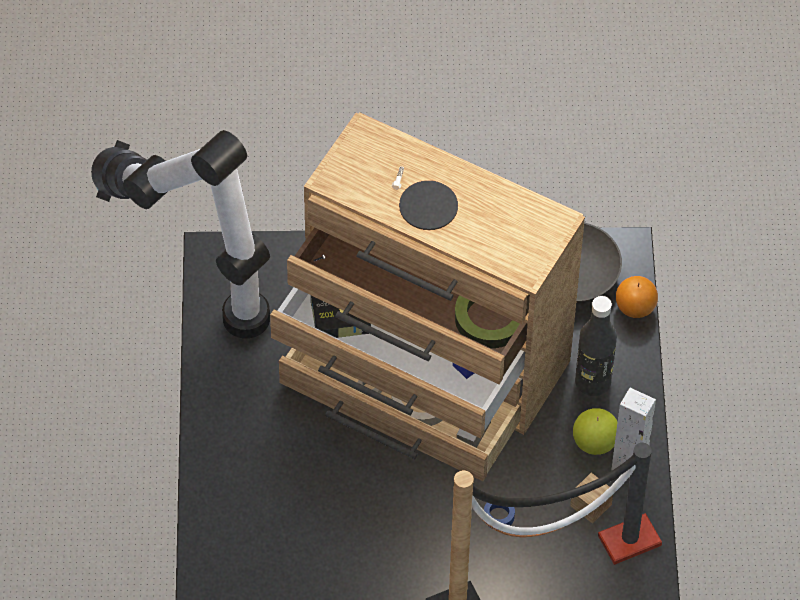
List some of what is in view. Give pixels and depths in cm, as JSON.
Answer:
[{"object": "bottle", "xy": [596, 350], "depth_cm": 508.6}, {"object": "box", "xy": [632, 425], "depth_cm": 498.3}]

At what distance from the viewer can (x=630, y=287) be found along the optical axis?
17.204ft

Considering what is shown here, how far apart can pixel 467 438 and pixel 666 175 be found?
1.551m

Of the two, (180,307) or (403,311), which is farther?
(180,307)

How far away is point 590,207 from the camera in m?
6.456

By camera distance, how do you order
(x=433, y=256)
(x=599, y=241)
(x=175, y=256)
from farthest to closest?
(x=175, y=256) → (x=599, y=241) → (x=433, y=256)

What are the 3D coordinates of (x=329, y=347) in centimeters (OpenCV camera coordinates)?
(-11.1, 7.5, 497.8)

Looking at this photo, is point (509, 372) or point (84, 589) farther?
point (84, 589)

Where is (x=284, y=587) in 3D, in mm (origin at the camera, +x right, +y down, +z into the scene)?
(-183, 454, 5002)

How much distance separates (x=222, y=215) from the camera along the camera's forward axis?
5.013m

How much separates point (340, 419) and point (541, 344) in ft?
1.190

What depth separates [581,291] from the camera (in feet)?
17.419

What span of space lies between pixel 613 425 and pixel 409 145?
1.870 feet

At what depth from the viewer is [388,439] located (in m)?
5.096

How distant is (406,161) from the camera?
4945mm

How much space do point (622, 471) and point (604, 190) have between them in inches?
67.81

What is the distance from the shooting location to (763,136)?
21.517 ft

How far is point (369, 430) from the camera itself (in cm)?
510.4
